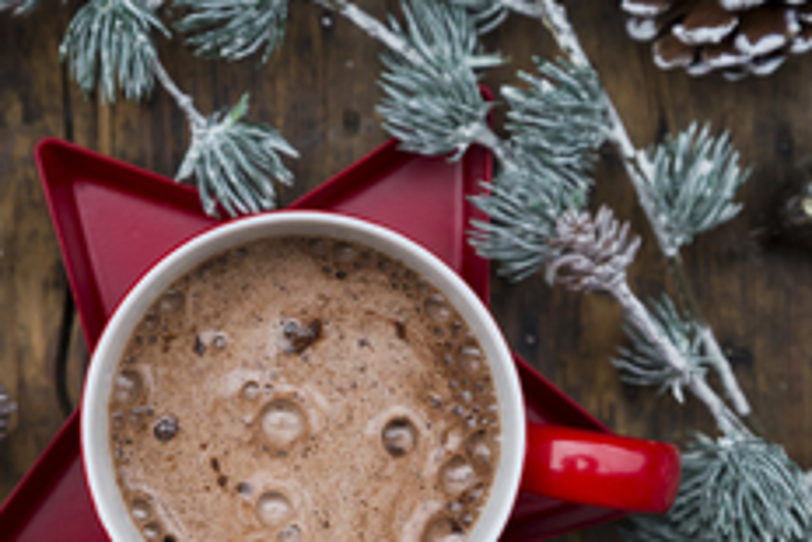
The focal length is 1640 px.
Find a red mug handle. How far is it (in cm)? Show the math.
Position in the image: (600, 470)
Edges: (526, 456), (680, 480)
Size in the image = √((680 - 526)² + (480 - 456)²) = 156 px
Physical size ≈ 3.0 cm
Distance = focal length × physical size / size in the image = 1640 × 3.0 / 156 = 31.5 cm
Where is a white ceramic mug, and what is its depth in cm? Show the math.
Position in the image: (474, 540)
Edges: (82, 421), (670, 477)
Size in the image = √((670 - 82)² + (477 - 421)²) = 591 px
Physical size ≈ 12.0 cm
Distance = focal length × physical size / size in the image = 1640 × 12.0 / 591 = 33.3 cm
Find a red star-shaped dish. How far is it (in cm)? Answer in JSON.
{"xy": [61, 498], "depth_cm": 36.8}
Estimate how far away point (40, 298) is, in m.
0.383
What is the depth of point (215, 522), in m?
0.359
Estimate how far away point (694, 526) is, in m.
0.367
